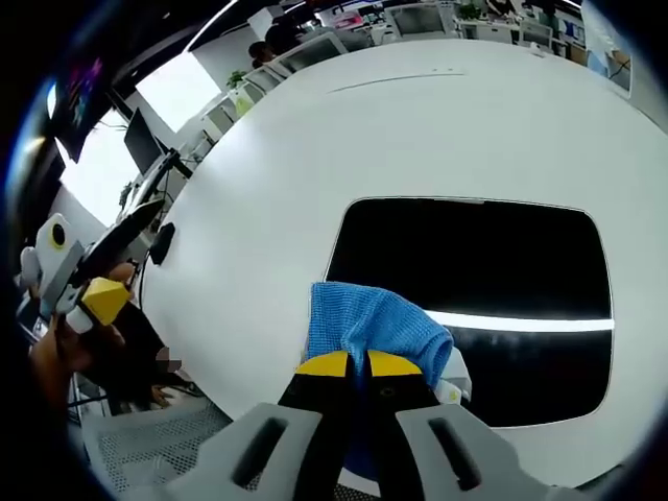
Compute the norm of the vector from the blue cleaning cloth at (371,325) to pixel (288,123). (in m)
About 0.427 m apart.
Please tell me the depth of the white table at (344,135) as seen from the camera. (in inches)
Roughly 10.6 in.
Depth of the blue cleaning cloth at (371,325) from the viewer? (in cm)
11.3 cm or so.
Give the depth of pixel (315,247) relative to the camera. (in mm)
That's 194 mm.
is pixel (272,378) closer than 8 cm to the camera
No.
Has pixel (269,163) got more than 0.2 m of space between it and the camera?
Yes.
